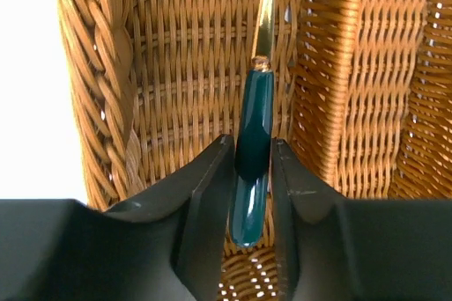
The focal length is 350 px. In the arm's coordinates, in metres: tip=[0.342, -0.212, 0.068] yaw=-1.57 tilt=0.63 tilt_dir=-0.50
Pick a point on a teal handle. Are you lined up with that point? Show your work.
Teal handle: at (247, 220)
Spot straight below the gripper: (249, 143)
Gap right in the image ≈ -0.006 m
Gap up in the image ≈ -0.027 m
Image right, in the arm's axes = (cos(yaw), sin(yaw)) = (cos(-1.57), sin(-1.57)) = (0.001, -1.000)
Image up, in the arm's axes = (-sin(yaw), cos(yaw)) = (1.000, 0.001)
Move = gap right × image right + gap up × image up = -0.006 × (0.001, -1.000) + (-0.027) × (1.000, 0.001) = (-0.027, 0.006) m
Goal = tip + move = (0.342, -0.212) + (-0.027, 0.006) = (0.315, -0.206) m
Distance to move = √((-0.027)² + 0.006²) = 0.028 m
Lined up (within 0.02 m)? 0.028 ≥ 0.02, so no
